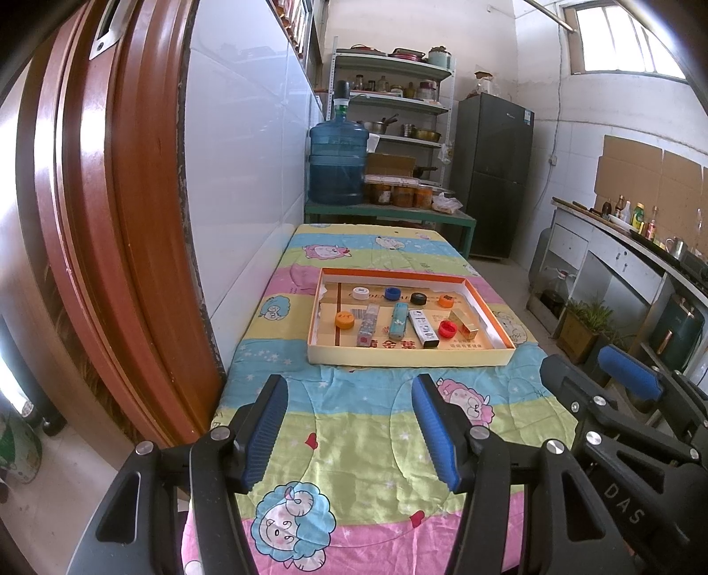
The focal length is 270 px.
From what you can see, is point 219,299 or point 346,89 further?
point 346,89

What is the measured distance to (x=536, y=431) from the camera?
10.12 inches

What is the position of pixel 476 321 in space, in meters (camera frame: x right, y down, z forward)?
(0.224, 0.023, 0.448)

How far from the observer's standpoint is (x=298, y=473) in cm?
22.0

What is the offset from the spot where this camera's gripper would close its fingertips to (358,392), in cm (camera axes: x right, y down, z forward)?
(1.0, 6.5, 18.2)

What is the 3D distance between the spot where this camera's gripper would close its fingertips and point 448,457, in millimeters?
67

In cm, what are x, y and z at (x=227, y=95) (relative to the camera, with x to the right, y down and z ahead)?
(-15.1, -26.1, 23.0)

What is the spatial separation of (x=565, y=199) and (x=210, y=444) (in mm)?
2492

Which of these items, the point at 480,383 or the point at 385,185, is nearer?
the point at 480,383

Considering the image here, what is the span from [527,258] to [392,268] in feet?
7.067

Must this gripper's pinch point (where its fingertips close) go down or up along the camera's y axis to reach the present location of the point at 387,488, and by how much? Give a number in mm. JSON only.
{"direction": "down", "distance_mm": 133}

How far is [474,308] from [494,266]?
1.983 metres

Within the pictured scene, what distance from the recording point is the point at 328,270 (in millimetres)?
519

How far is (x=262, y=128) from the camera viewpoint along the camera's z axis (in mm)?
392

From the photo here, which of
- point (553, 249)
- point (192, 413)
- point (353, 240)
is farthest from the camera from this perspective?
point (553, 249)

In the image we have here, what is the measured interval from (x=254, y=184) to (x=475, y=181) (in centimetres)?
203.8

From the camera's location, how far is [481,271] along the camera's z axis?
6.571ft

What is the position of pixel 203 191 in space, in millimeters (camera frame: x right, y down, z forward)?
(-157, -125, 239)

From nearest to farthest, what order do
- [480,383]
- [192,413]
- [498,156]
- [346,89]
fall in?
[192,413] < [480,383] < [346,89] < [498,156]

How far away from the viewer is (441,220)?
45.93 inches

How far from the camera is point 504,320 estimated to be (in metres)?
0.468

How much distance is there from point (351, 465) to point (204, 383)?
7.20 inches

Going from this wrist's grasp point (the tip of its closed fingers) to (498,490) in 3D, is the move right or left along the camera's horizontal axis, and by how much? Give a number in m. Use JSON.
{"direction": "right", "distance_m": 0.038}

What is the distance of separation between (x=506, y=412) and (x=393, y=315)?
234 mm

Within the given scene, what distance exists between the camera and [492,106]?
1.472 metres

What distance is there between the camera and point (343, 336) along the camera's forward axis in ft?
1.302

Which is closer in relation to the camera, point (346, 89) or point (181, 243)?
point (181, 243)
